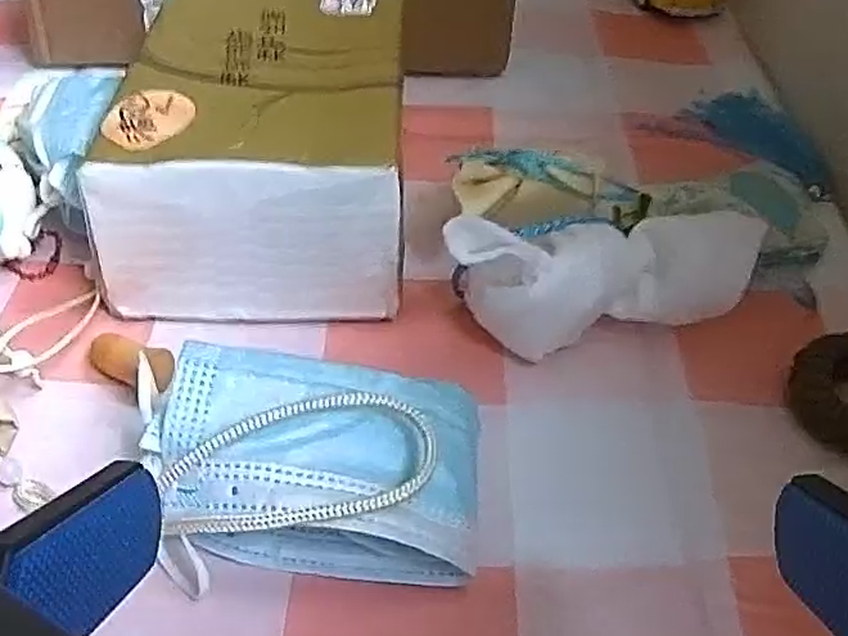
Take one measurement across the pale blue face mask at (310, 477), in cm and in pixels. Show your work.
Actual span ≈ 5.3 cm
Edges: (310, 359), (310, 573)
Span in the image = 573 - 359 = 214 px
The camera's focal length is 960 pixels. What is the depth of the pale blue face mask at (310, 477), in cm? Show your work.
Distance from the camera = focal length · actual span / span in the image = 960 · 5.3 / 214 = 23.8 cm
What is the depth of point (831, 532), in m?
0.113
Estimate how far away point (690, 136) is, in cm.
39.6
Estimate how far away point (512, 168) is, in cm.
32.0
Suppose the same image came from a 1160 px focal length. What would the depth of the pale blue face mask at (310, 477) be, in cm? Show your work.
Distance from the camera = focal length · actual span / span in the image = 1160 · 5.3 / 214 = 28.7 cm
